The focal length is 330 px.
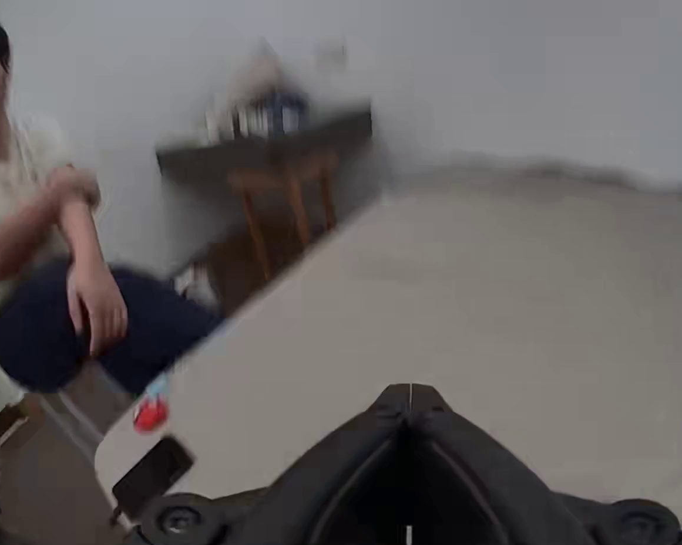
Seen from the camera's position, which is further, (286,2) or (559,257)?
(286,2)

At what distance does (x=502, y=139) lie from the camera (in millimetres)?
1134

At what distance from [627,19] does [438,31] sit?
0.733m

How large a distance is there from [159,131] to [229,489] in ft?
6.039

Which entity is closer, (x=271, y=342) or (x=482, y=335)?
(x=482, y=335)

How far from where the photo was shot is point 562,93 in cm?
89.6

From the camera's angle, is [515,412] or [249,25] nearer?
[515,412]

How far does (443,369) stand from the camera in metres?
0.528

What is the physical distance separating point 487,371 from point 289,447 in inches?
13.31

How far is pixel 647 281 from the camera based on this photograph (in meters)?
0.535

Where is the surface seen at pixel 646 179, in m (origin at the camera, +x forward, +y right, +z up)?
(0.842, 1.123, 0.336)

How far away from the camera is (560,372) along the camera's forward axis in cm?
44.4

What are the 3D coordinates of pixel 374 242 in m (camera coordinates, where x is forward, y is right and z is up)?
(0.985, 0.098, 0.089)

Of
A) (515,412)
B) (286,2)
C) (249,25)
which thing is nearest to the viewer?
(515,412)

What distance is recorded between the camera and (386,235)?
3.313 ft

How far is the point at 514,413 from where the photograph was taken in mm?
416

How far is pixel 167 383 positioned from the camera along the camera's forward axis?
25.28 inches

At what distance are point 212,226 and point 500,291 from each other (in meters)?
1.805

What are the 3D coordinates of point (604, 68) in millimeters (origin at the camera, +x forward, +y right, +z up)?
(746, 881, 715)

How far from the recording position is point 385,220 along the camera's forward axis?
43.32 inches

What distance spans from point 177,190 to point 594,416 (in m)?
2.101

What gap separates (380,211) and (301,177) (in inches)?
12.20

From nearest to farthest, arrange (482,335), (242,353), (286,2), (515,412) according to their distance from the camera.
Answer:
(515,412)
(482,335)
(242,353)
(286,2)
